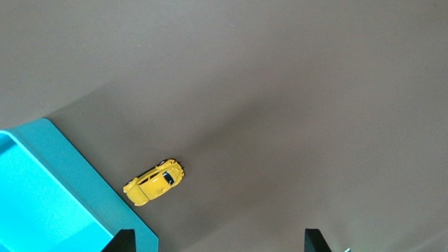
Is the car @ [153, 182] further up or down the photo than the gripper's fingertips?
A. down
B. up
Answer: B. up
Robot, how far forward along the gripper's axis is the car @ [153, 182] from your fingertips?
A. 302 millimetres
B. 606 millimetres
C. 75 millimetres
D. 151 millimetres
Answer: A. 302 millimetres
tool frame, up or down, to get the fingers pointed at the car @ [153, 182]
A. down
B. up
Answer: A. down
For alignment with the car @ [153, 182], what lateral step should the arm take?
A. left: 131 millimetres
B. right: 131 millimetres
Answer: A. left: 131 millimetres
